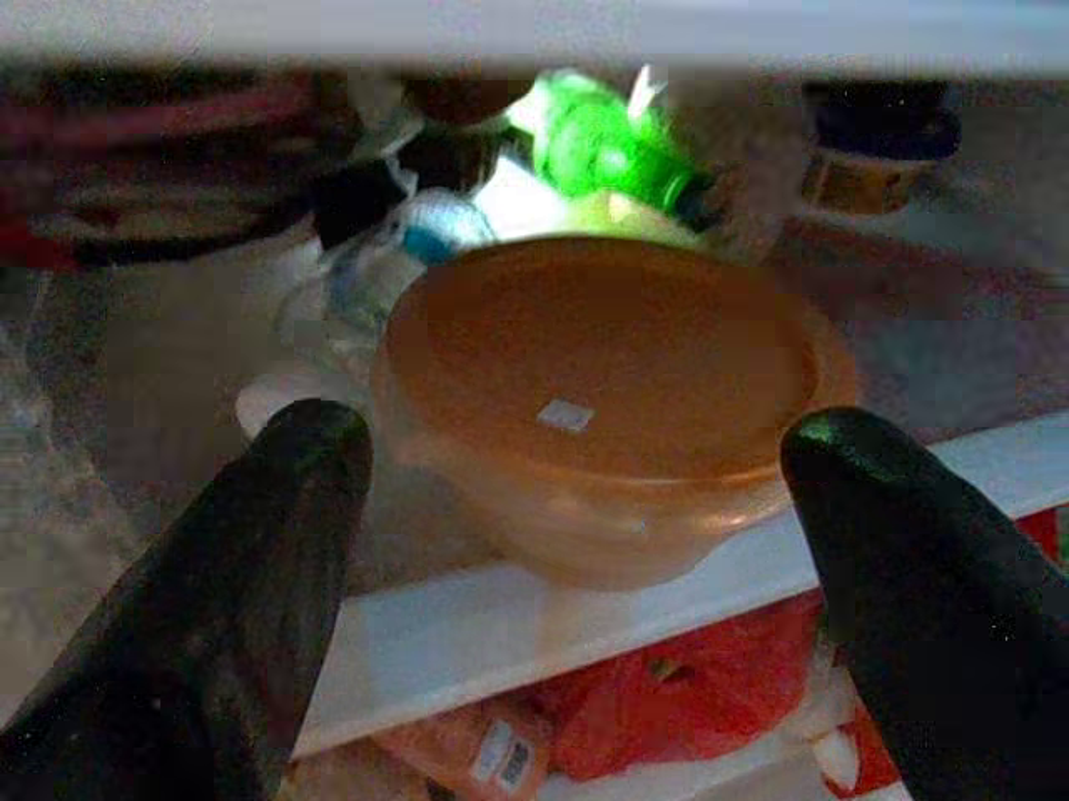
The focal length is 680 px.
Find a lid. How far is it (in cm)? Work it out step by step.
Location: (618, 362)
Opposite edges: (386, 336), (854, 391)
Size in the image = √((854 − 386)² + (391 − 336)²) = 471 px
Physical size ≈ 11.7 cm
Distance from the camera = focal length × physical size / size in the image = 680 × 11.7 / 471 = 16.9 cm
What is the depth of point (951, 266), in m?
0.40
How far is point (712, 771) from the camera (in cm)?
39.8
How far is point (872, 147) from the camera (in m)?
0.40
